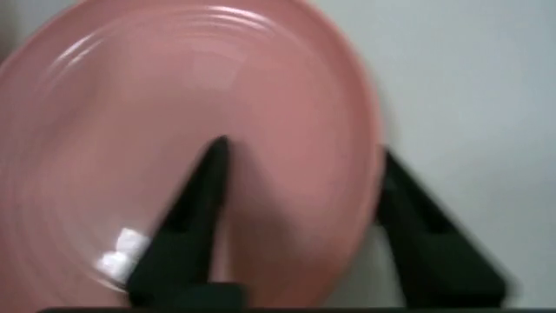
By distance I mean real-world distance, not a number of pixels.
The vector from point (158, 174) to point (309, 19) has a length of 4 inches.
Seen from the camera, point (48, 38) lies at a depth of 6 inches.
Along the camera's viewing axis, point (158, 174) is 5 inches out.
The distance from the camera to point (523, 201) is 4 inches.
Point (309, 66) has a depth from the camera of 5 inches.
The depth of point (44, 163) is 5 inches.
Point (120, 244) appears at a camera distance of 5 inches.
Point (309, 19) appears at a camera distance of 5 inches.
